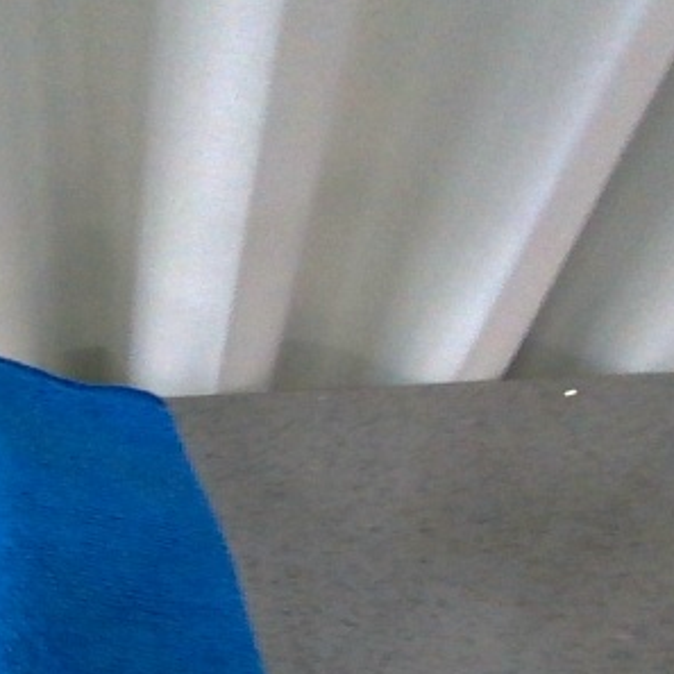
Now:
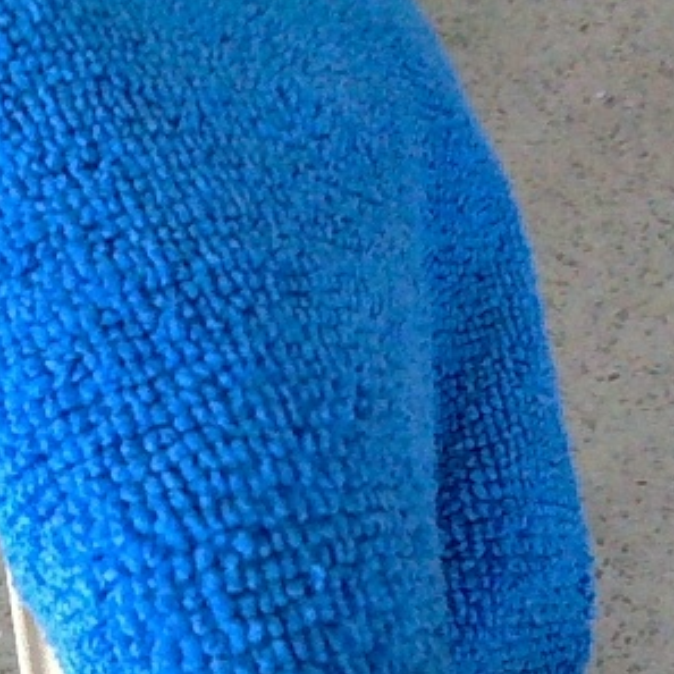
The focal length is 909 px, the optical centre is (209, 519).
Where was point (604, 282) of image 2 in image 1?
[375, 632]
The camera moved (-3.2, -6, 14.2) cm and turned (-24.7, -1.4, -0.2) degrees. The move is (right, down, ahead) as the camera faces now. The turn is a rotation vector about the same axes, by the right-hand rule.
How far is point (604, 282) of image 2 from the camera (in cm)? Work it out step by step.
Same point in image 1: (375, 632)
Lens distortion: small
Corrected for the turn = (375, 632) rotated by (24.7, 1.4, 0.2) degrees = (406, 231)
Disparity in x = 406 − 604 = -198 px
Pixels from centre = 406 − 209 = 197 px
Depth = (focal length × move right − pixels from centre × move ahead) / disparity = (909 × (-3.2) − 197 × 14.2) / (-198) = (-2908.8 − 2797.4) / (-198) = -5706.2 / (-198) = 28.8 cm
